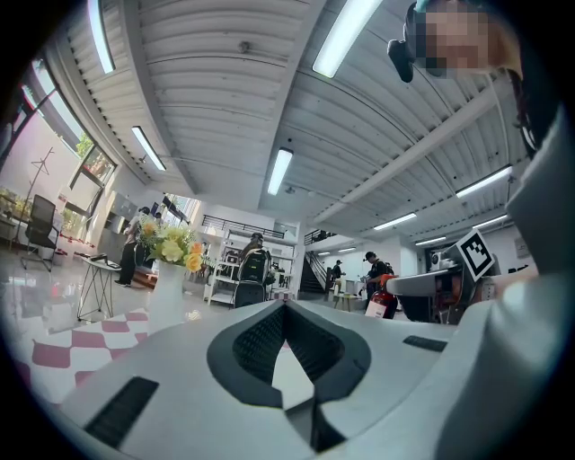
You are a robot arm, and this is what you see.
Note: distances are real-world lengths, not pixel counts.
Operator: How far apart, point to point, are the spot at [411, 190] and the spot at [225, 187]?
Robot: 4.45 m
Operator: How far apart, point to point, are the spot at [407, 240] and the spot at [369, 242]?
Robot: 1.63 m
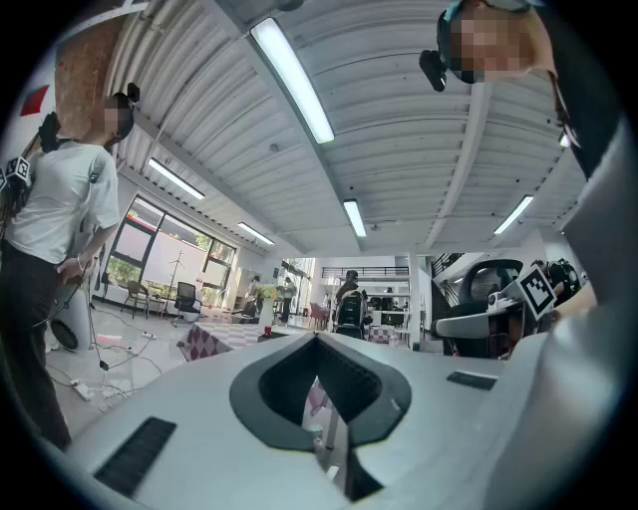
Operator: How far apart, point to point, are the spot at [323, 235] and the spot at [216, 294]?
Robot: 3.76 m
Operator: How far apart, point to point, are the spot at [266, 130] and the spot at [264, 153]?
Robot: 0.38 m
